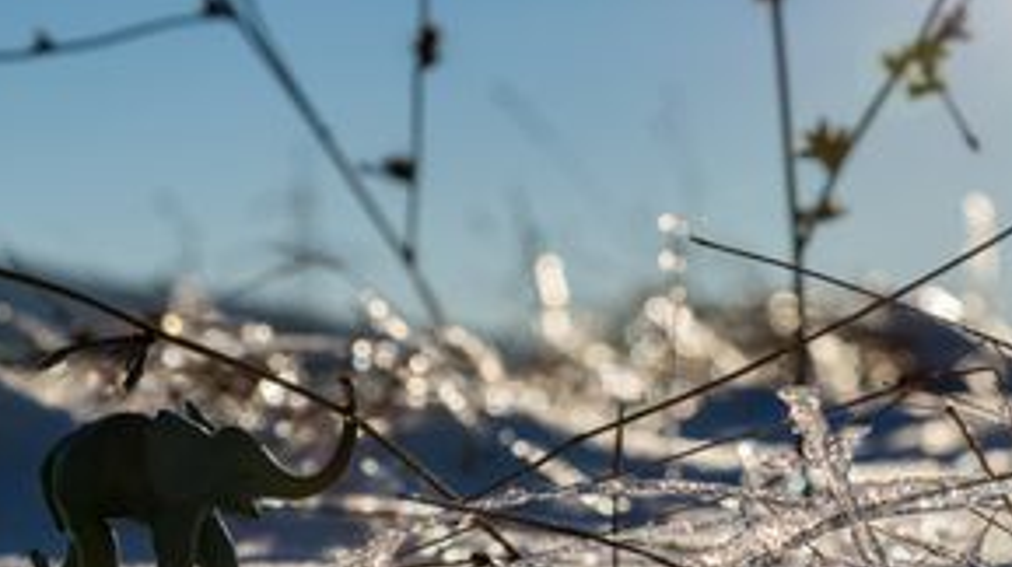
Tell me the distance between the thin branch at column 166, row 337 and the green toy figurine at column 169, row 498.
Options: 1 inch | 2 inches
2 inches
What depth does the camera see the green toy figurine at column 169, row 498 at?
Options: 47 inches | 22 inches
22 inches
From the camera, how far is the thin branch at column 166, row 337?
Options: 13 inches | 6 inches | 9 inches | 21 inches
21 inches
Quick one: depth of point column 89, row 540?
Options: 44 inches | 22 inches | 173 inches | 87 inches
22 inches
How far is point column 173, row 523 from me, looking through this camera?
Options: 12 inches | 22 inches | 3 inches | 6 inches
22 inches
